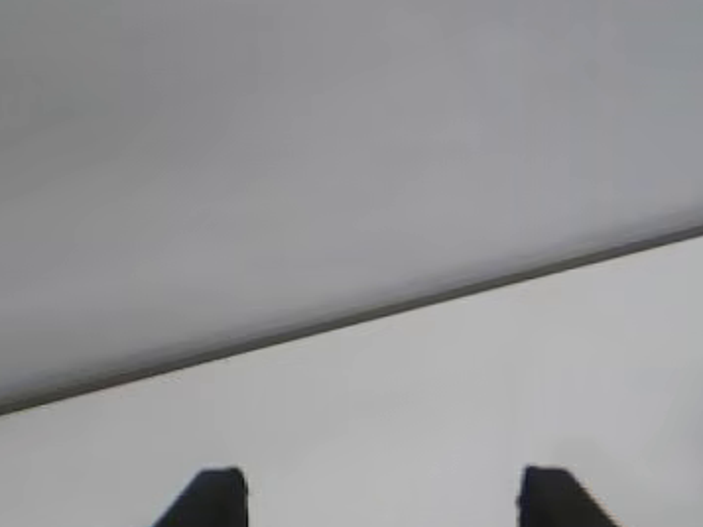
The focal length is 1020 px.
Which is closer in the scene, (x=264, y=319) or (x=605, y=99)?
(x=605, y=99)

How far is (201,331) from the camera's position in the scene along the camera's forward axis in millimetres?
306

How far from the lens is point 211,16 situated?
19.5 cm

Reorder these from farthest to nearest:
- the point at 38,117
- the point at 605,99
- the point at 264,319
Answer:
1. the point at 264,319
2. the point at 605,99
3. the point at 38,117

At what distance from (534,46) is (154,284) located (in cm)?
11.9

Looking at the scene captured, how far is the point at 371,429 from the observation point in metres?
0.288

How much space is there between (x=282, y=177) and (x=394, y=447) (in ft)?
0.284

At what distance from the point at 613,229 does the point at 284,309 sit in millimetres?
106

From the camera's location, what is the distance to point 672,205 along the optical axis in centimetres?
31.3

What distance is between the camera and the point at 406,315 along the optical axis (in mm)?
302

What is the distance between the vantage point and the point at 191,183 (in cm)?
24.2

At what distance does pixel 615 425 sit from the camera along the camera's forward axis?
0.286 meters

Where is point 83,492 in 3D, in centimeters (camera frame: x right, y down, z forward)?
(-7.4, 6.4, 28.2)

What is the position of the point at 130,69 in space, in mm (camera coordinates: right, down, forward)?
(-43, -38, 203)

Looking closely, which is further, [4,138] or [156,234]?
[156,234]

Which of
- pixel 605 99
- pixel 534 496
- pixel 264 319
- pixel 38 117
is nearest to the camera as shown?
pixel 534 496

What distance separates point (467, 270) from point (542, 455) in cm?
6.4

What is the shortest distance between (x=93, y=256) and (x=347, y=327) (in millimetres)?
79

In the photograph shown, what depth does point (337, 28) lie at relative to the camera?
8.15 inches

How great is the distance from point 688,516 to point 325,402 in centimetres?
10.6

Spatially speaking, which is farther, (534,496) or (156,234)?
(156,234)

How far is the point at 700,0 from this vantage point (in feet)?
0.752

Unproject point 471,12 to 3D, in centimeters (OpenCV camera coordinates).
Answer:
(2.5, -5.2, 21.3)
